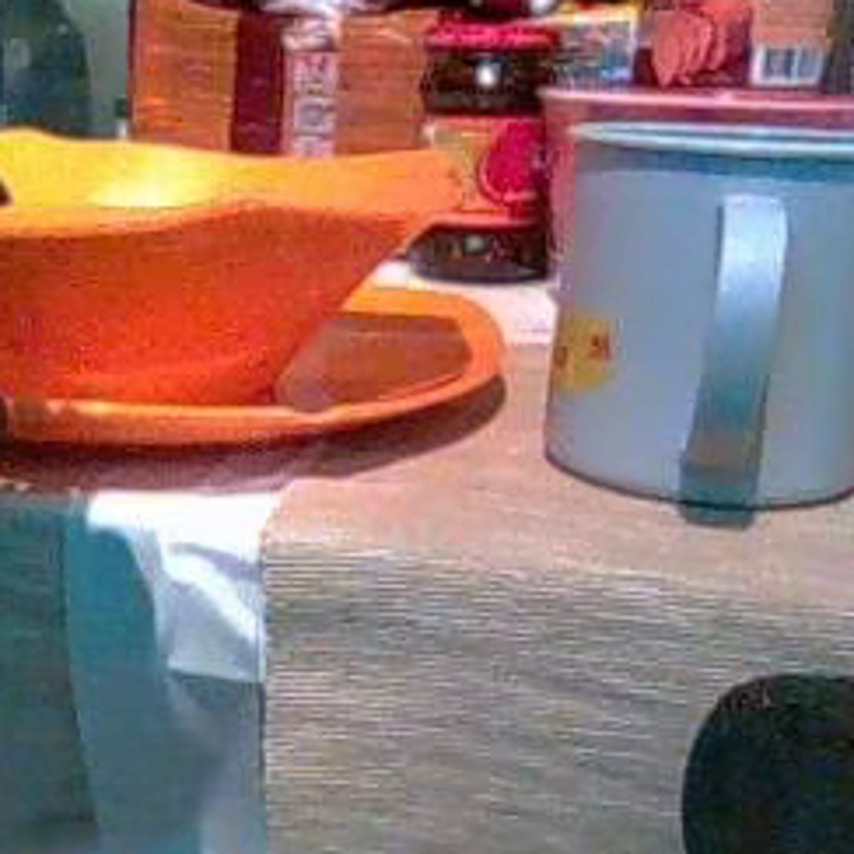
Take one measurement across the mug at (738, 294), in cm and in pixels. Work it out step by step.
Real size ≈ 7.8 cm
Endpoints: (718, 506), (755, 130)
Apparent size = √((755 − 718)² + (506 − 130)²) = 378 px
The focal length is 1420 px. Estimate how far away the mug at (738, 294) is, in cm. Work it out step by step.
Distance = focal length × real size ÷ apparent size = 1420 × 7.8 ÷ 378 = 29.3 cm
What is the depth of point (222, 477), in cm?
32.2
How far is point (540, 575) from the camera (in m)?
0.283
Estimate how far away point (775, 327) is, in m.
0.296
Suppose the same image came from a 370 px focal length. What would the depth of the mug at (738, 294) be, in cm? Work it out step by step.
Distance = focal length × real size ÷ apparent size = 370 × 7.8 ÷ 378 = 7.6 cm
